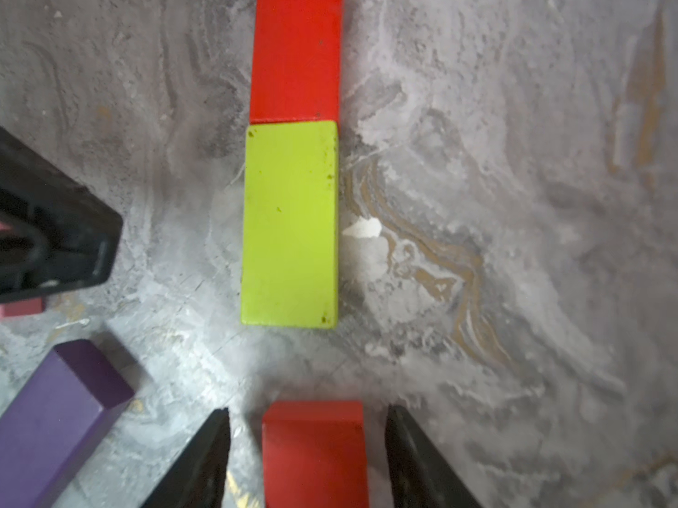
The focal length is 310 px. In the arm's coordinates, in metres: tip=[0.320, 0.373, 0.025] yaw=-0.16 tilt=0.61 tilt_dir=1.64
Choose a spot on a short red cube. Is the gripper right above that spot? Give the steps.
Short red cube: pixel (314, 460)
Where the gripper would land: (313, 426)
Error right in the image ≈ 0.002 m
Error up in the image ≈ -0.006 m
Image right, in the arm's axes = (cos(yaw), sin(yaw)) = (cos(-0.16), sin(-0.16)) = (0.987, -0.159)
Image up, in the arm's axes = (-sin(yaw), cos(yaw)) = (0.159, 0.987)
Move = error right * image right + error up * image up = 0.002 * (0.987, -0.159) + (-0.006) * (0.159, 0.987) = (0.001, -0.006) m
Target = tip + move = (0.320, 0.373) + (0.001, -0.006) = (0.321, 0.367) m
Length of the move = sqrt(0.001^2 + (-0.006)^2) = 0.006 m
Lined up (within 0.02 m)? 0.006 < 0.02, so yes
